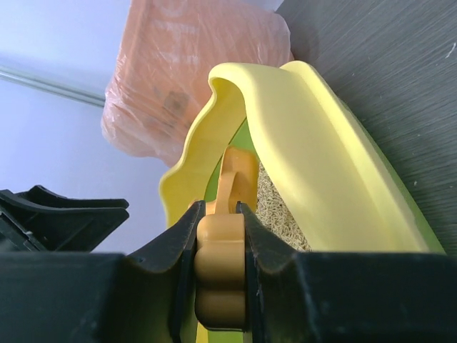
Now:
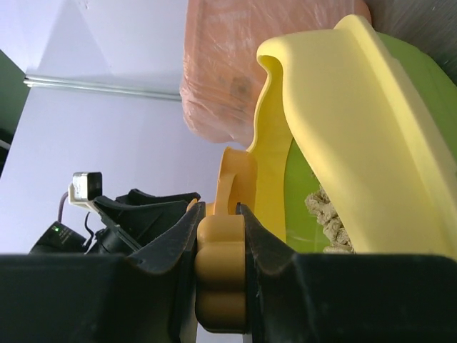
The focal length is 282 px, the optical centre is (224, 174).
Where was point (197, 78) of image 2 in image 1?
[130, 83]
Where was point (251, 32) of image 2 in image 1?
[198, 50]
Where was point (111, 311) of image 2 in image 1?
on the gripper
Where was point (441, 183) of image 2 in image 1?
[404, 228]
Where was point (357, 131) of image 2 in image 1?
[326, 170]
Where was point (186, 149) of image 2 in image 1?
[80, 156]
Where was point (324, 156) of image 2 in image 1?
[302, 192]
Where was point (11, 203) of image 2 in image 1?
out of view
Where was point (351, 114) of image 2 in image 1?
[318, 154]
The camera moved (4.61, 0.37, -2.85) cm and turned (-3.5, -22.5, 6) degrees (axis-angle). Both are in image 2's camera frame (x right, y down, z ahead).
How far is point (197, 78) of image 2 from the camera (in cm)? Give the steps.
In image 1: (130, 83)
Lens distortion: small
With the camera's turn undone = (130, 83) rotated by (3.5, 22.5, -6) degrees = (234, 73)
Parallax in x = 234 - 197 = 37 px
Pixels from centre = 234 - 224 = 10 px
Depth = (focal length * move right - pixels from centre * move ahead) / parallax = (282 * 4.61 - 10 * (-2.85)) / 37 = (1300.02 - (-28.5)) / 37 = 1328.52 / 37 = 35.9 cm
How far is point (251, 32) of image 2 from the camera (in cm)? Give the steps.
In image 1: (198, 50)
Lens distortion: small
With the camera's turn undone = (198, 50) rotated by (3.5, 22.5, -6) degrees = (297, 22)
Parallax in x = 297 - 251 = 46 px
Pixels from centre = 297 - 224 = 73 px
Depth = (focal length * move right - pixels from centre * move ahead) / parallax = (282 * 4.61 - 73 * (-2.85)) / 46 = (1300.02 - (-208.05)) / 46 = 1508.07 / 46 = 32.8 cm
